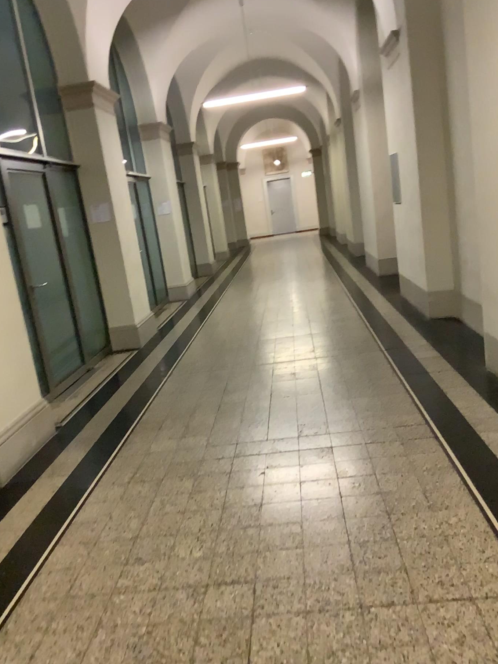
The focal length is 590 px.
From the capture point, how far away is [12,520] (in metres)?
3.17

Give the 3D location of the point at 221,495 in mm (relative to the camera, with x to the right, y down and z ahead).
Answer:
(-144, 868, 3129)

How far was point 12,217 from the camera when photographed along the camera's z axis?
14.2 feet

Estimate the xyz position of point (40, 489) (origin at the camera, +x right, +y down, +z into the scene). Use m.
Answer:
(-1.24, 0.94, 3.49)

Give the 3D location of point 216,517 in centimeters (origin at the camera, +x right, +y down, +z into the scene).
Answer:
(-16, 92, 292)

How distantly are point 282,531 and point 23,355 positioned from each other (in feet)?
7.85

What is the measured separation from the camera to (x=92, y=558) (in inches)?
106

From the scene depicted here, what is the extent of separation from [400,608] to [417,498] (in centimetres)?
78

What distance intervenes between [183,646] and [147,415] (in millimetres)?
2563

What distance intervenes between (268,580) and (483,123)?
320 cm

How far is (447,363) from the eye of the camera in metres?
4.67

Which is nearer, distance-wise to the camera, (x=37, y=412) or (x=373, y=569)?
(x=373, y=569)

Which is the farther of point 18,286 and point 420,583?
point 18,286

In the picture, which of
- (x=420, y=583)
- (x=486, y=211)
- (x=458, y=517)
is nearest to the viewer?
(x=420, y=583)

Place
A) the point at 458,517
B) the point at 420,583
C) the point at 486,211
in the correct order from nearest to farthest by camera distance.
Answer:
the point at 420,583 < the point at 458,517 < the point at 486,211

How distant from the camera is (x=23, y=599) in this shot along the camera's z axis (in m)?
2.46

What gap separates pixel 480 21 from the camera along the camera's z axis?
148 inches

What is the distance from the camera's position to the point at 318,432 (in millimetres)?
3772

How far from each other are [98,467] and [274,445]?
3.68 feet

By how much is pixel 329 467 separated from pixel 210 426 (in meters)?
1.13

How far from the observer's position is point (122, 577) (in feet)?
8.30

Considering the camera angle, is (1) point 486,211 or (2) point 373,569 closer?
(2) point 373,569

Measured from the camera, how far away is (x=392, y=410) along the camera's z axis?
3.95m
